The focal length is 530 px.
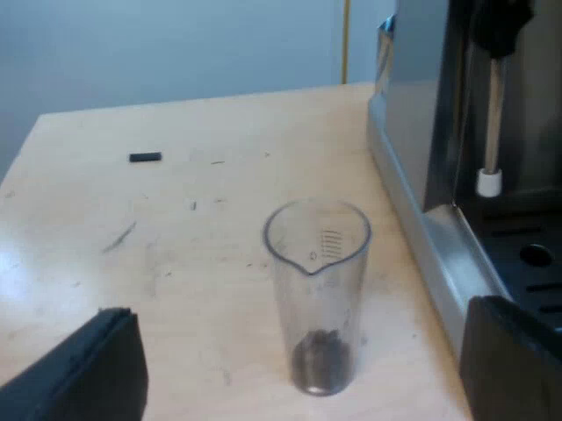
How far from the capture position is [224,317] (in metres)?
0.366

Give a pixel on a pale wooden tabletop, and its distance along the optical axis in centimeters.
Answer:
[203,263], 40.8 centimeters

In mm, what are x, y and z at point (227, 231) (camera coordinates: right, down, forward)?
(-49, 6, 436)

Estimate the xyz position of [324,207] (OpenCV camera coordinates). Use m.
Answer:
(0.019, -0.009, 0.278)

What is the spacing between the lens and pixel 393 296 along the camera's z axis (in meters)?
0.370

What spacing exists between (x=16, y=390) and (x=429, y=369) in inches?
11.02

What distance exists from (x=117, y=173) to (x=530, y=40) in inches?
14.66

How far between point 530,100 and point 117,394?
0.295 metres

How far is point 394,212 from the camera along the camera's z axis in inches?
17.28

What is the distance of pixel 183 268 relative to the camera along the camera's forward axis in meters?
0.406

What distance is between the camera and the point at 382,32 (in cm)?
50.4

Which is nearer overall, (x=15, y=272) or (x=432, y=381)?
(x=432, y=381)

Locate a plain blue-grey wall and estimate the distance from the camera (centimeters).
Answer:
(175, 44), 100.2 centimeters

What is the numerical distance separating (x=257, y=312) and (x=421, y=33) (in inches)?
8.29

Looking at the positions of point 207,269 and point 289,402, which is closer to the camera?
point 289,402

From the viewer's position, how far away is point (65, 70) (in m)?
1.016

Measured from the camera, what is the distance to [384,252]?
0.405 meters

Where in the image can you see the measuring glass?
[319,280]

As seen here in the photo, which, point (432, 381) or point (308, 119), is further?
point (308, 119)

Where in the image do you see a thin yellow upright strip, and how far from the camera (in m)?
(344,40), 1.011 m

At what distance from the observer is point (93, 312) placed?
378mm

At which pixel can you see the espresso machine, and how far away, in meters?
(412, 114), 0.365 meters
